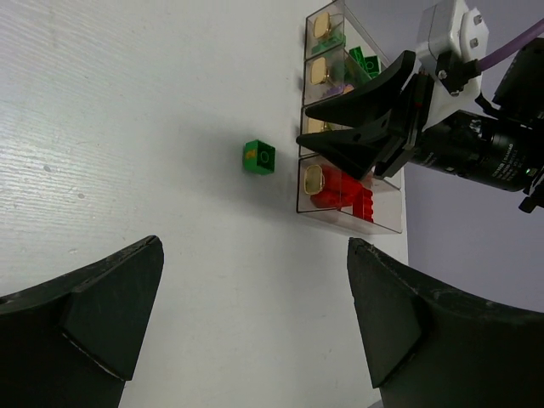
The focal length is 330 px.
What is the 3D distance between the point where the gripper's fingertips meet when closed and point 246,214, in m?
0.235

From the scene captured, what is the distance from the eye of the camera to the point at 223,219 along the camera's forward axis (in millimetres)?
358

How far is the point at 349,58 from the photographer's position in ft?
1.611

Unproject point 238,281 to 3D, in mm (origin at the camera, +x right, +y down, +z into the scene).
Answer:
(-30, 81, 364)

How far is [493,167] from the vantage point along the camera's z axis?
282 mm

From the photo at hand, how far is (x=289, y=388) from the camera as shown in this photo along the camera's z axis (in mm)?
409

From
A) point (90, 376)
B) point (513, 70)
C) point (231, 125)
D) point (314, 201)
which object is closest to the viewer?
point (90, 376)

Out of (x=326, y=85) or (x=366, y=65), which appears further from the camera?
(x=366, y=65)

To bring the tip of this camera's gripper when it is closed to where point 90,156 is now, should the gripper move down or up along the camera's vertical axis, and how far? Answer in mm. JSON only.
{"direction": "up", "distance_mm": 56}

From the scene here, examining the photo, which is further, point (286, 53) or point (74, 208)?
point (286, 53)

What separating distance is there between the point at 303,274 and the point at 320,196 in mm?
109

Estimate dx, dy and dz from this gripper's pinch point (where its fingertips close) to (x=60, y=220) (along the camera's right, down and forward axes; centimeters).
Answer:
(-14.4, -0.7, 9.2)

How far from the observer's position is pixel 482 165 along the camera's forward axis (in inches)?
11.14

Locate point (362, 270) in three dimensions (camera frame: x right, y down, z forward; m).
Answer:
(0.036, 0.024, 0.125)

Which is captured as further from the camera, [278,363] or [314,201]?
[314,201]

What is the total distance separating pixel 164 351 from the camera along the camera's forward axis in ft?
0.957

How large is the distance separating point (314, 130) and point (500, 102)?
0.704ft

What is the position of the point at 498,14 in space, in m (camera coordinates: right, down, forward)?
(0.434, -0.359, 0.617)

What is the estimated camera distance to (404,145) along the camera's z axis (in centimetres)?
26.2

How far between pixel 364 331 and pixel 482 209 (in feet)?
2.412

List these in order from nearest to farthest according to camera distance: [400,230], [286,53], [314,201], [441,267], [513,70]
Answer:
[513,70], [314,201], [286,53], [400,230], [441,267]

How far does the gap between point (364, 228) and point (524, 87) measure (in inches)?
12.29

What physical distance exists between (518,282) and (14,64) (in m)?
0.838

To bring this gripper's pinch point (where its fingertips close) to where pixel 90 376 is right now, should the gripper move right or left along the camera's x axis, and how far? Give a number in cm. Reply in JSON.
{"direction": "left", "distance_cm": 4.3}

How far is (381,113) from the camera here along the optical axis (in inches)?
12.58

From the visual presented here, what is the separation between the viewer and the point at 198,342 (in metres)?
0.319

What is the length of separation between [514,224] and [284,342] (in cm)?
56.9
